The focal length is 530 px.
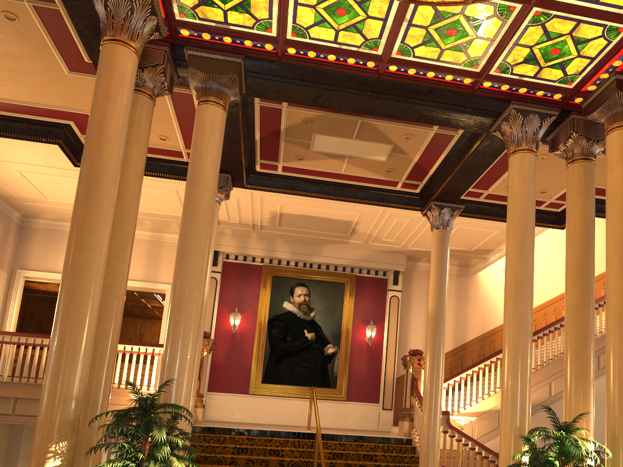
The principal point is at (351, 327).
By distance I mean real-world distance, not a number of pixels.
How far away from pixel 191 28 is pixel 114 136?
191cm

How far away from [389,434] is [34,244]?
10.2 m

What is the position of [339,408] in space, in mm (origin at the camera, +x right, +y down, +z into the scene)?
(-323, 2126, 13944)

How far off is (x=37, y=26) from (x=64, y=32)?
0.29 metres

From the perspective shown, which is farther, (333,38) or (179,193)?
(179,193)

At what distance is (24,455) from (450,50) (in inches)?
572

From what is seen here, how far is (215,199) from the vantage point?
6092mm

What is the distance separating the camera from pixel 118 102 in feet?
16.8

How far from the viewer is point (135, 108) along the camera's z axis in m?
5.95

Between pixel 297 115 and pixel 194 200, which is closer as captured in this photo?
pixel 194 200

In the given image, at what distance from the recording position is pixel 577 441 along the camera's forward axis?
5.12m

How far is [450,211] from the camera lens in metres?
9.81

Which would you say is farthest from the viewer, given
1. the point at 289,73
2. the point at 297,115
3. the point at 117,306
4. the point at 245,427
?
the point at 245,427

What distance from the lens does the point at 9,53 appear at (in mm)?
6819

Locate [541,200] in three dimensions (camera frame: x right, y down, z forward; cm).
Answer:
(356, -244, 1011)

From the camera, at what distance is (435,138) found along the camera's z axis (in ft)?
26.9

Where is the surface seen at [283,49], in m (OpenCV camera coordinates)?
(-0.88, -3.33, 6.33)

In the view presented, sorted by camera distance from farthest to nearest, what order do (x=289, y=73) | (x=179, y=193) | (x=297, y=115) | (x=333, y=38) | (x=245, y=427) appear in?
1. (x=179, y=193)
2. (x=245, y=427)
3. (x=297, y=115)
4. (x=289, y=73)
5. (x=333, y=38)

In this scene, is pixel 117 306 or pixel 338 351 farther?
pixel 338 351

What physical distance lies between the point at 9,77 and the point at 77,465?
565 cm

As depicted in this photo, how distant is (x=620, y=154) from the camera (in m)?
6.02

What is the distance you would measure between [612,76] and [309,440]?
7.19 meters

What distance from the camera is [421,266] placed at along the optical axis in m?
15.2
